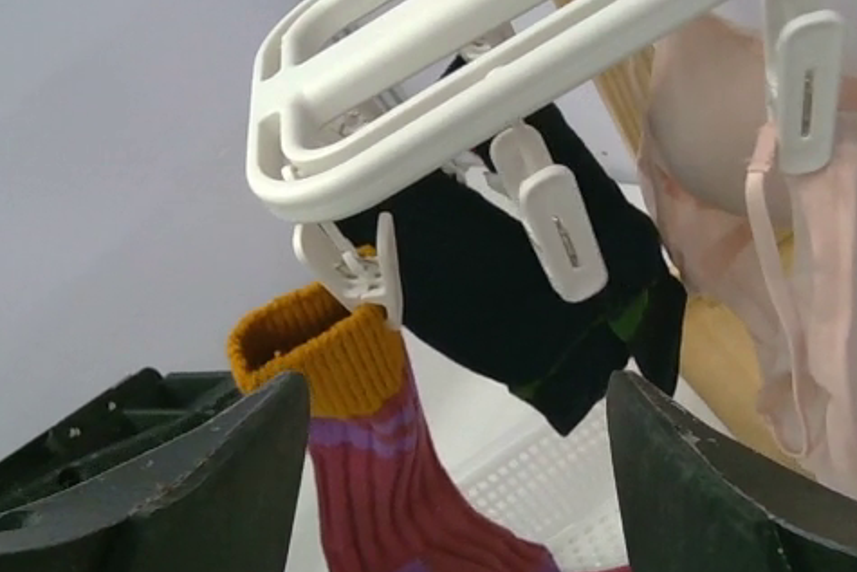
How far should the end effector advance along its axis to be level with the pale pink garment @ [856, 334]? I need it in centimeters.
5 centimeters
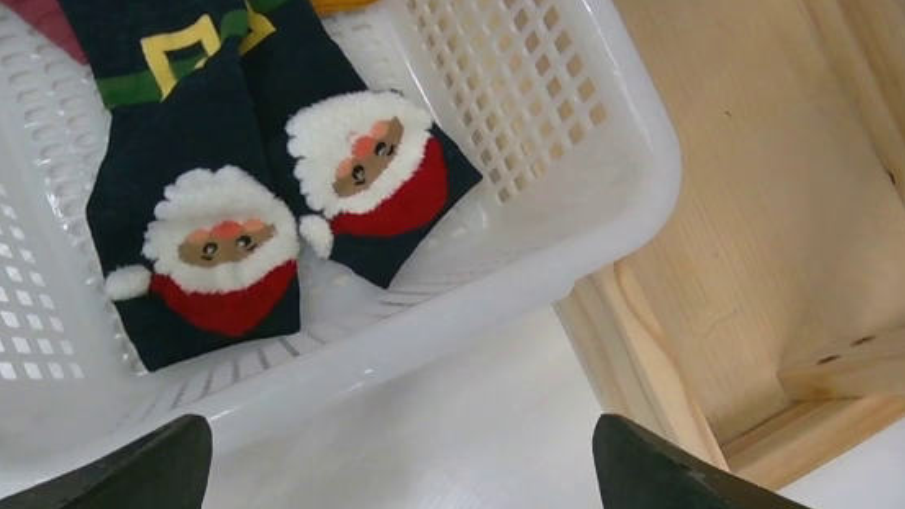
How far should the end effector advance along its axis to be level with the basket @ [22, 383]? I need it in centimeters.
5 centimeters
